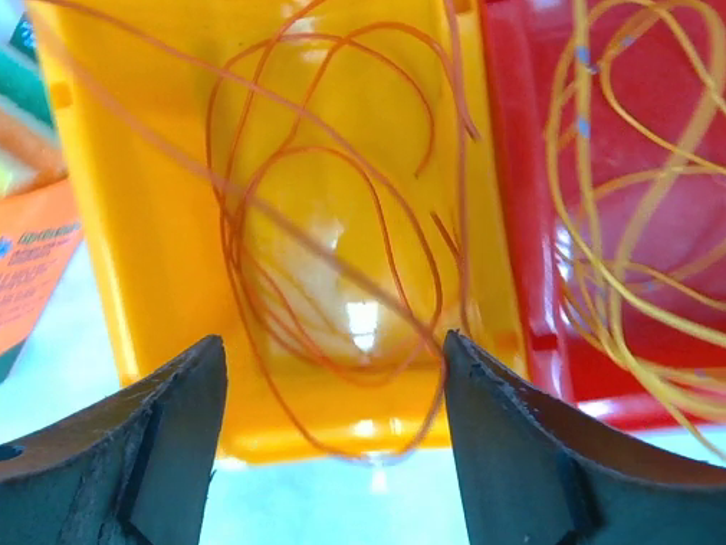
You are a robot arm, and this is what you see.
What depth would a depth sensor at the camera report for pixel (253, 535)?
26.9cm.
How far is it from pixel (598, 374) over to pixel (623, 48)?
11.5cm.
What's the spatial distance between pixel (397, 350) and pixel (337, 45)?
12.3cm.
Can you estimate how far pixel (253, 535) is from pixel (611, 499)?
24.6cm.
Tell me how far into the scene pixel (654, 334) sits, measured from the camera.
21.1cm.
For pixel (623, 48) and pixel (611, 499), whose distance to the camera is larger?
Pixel (623, 48).
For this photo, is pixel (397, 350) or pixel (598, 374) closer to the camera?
Pixel (598, 374).
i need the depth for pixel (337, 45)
21.2cm.
